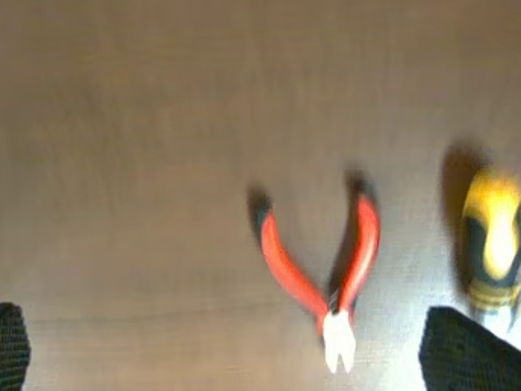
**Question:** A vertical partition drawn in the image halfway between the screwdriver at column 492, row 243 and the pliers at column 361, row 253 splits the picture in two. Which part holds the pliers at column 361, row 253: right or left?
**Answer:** left

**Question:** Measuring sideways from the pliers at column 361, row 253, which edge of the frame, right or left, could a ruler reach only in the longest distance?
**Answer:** left

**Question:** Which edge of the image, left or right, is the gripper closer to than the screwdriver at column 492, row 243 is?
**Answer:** left

